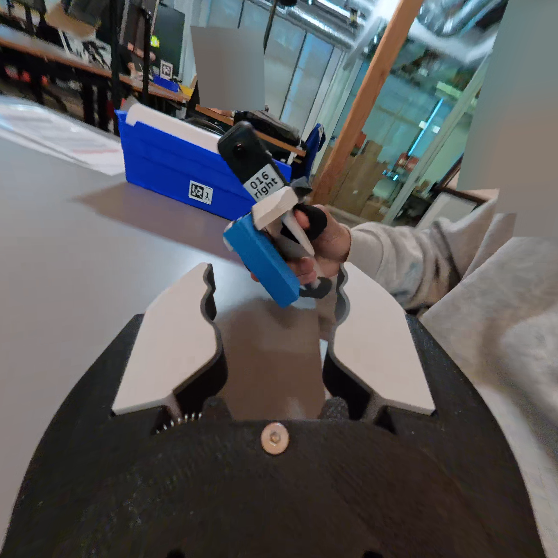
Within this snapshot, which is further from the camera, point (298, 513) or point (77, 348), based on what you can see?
point (77, 348)

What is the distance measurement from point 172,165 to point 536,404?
0.505 meters

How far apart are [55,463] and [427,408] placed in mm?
86

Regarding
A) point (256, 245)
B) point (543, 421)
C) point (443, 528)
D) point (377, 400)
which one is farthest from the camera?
point (543, 421)

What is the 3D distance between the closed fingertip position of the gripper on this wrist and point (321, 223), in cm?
8.6

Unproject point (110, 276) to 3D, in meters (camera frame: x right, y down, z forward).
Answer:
(-0.165, -0.002, 0.229)

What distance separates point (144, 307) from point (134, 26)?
1446 mm

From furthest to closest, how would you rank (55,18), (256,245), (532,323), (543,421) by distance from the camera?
(55,18) > (532,323) > (543,421) > (256,245)

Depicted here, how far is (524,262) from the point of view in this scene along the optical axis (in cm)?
20.3

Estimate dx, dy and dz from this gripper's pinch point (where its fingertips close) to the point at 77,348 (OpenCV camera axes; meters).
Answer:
(-0.141, 0.059, 0.022)

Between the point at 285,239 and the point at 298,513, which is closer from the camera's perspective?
the point at 298,513

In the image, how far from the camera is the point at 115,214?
1.043ft

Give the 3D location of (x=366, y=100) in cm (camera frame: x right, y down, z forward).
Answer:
(86.4, -176.3, 231.5)

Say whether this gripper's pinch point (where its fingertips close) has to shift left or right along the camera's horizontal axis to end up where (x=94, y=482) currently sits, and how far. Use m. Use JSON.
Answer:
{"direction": "left", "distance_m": 0.035}

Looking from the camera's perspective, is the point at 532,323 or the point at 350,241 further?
the point at 350,241

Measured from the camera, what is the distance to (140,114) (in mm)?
366

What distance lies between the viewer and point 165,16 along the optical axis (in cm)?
420.0

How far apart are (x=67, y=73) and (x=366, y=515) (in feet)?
9.493

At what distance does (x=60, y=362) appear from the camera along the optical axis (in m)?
0.156

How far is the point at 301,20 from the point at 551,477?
6.897 meters

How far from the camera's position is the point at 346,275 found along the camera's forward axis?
11.1 centimetres

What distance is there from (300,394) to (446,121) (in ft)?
14.027

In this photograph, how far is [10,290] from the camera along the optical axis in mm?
183

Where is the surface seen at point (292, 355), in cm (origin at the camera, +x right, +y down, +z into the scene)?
(1.3, 7.5, 23.1)

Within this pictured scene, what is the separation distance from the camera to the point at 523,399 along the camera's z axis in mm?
180

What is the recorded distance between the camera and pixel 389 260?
309 mm

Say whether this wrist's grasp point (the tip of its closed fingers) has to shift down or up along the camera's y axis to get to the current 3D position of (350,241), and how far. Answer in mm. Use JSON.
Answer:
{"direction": "up", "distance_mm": 37}
